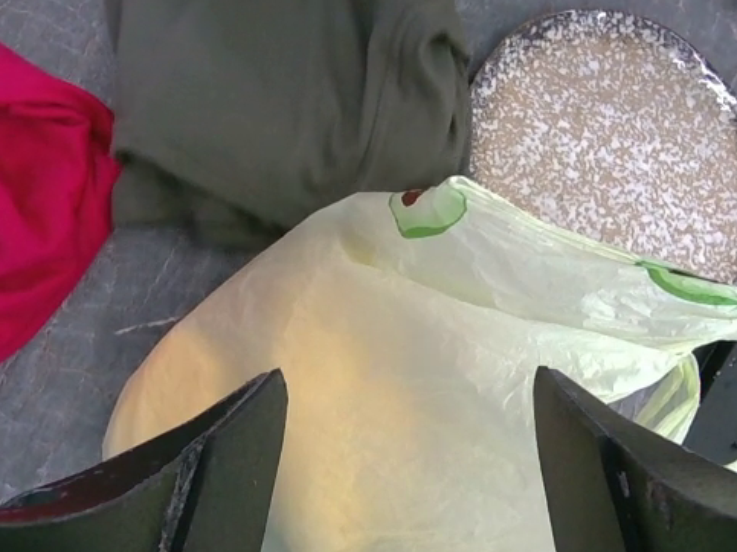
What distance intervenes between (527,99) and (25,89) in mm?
322

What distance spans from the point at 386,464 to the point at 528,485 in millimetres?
57

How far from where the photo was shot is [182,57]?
35.8 cm

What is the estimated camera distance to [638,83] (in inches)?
18.42

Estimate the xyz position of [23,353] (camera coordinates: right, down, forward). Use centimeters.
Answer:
(-19.9, 4.5, 35.8)

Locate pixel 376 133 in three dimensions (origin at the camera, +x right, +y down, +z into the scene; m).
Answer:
(0.005, -0.089, 0.380)

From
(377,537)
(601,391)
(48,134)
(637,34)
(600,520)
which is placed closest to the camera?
(600,520)

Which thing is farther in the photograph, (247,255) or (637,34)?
(637,34)

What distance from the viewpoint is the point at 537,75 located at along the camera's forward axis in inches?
17.64

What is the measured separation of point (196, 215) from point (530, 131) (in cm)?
24.5

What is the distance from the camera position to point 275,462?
13.7cm

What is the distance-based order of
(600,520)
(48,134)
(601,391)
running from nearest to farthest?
(600,520) → (601,391) → (48,134)

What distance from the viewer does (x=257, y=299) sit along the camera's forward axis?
277mm

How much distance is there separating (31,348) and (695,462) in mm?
367

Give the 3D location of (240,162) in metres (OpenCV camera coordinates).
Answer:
(-0.074, -0.066, 0.359)

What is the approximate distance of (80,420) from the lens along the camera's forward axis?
0.359 metres

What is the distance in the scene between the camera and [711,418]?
44.9 cm

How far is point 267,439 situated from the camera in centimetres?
12.9

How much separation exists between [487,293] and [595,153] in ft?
0.932

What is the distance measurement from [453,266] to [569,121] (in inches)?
10.86

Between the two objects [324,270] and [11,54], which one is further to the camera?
[11,54]

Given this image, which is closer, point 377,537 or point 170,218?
point 377,537

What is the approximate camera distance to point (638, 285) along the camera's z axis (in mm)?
201
